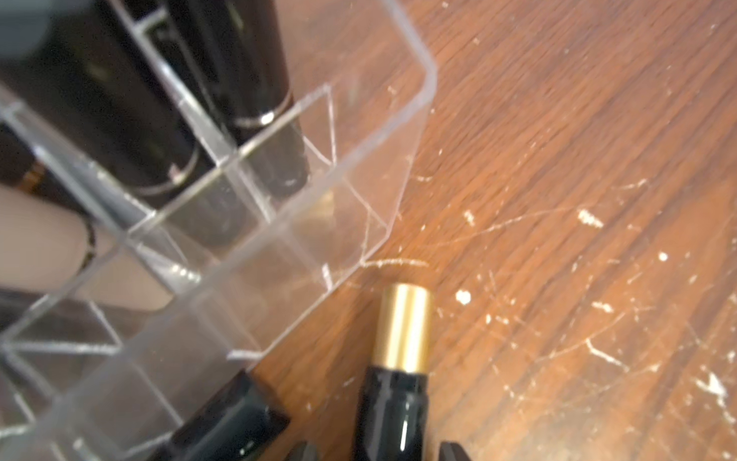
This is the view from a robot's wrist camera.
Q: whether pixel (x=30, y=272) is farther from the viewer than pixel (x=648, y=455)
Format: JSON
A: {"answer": false}
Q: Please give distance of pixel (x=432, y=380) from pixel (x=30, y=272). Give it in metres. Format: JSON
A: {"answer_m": 0.105}
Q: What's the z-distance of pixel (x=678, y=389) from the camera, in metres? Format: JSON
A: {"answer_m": 0.112}
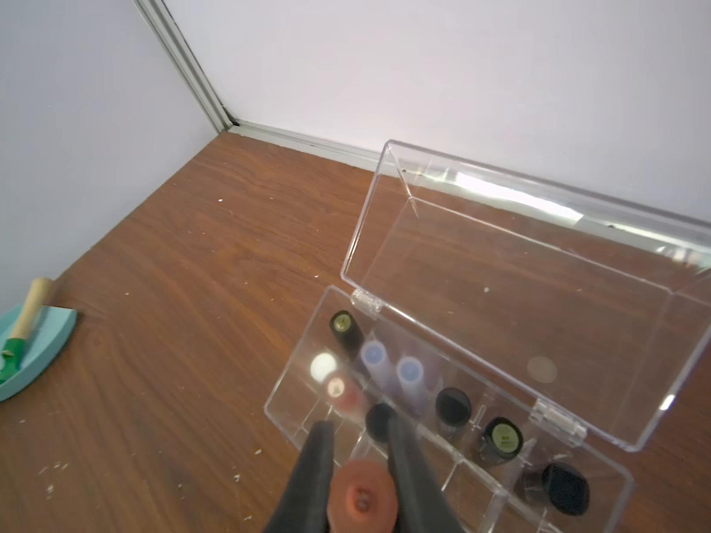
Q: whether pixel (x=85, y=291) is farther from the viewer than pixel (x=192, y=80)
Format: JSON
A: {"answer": false}
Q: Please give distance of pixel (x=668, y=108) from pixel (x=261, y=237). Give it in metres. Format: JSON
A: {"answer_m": 0.421}
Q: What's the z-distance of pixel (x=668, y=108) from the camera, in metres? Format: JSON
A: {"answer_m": 0.233}
